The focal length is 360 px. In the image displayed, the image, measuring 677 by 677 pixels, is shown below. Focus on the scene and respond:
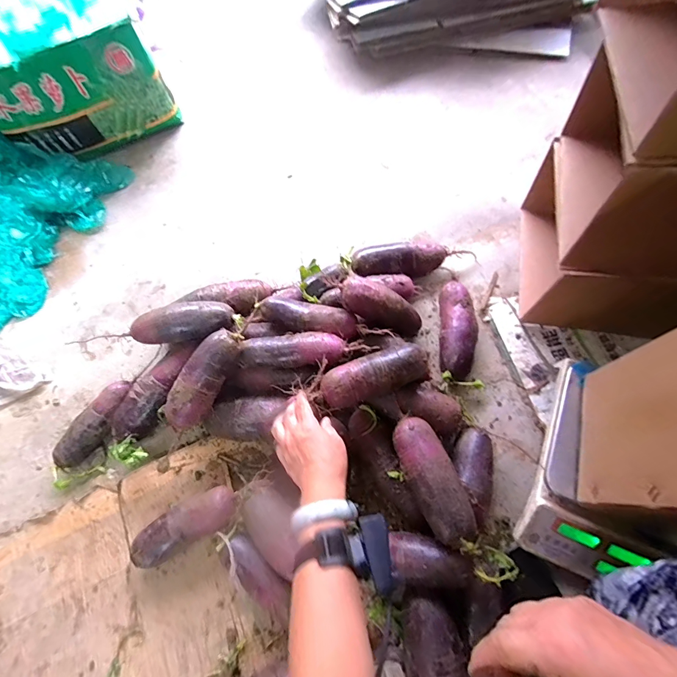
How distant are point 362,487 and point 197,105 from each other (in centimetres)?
119.9

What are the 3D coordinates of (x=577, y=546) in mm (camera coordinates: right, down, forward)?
(364, 316, 550)

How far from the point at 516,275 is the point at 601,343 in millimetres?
208

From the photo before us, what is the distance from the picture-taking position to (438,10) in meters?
1.018

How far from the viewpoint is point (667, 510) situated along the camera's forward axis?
0.370 metres

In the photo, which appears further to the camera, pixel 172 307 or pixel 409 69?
pixel 409 69

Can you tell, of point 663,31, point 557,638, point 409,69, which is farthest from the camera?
point 409,69

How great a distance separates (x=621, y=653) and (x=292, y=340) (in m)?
0.524

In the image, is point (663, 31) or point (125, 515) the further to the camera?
point (125, 515)

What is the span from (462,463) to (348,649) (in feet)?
1.191

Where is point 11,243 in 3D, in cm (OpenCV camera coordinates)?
(-81.1, -23.5, 89.6)

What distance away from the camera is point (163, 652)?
1.894ft

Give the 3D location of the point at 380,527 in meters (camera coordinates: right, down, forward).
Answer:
(0.046, 0.204, 0.389)

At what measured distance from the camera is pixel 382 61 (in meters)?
1.100

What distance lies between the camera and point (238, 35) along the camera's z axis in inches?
51.83

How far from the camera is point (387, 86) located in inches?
45.55

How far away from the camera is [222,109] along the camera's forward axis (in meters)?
1.081

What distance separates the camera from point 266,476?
614 mm

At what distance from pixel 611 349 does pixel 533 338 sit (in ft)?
0.468

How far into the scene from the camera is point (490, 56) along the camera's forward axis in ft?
3.304

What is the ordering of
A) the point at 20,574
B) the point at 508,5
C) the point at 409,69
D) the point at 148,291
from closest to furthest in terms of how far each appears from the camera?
the point at 20,574 < the point at 148,291 < the point at 508,5 < the point at 409,69

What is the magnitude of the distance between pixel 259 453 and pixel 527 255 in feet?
2.303

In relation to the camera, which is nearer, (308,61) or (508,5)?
(508,5)
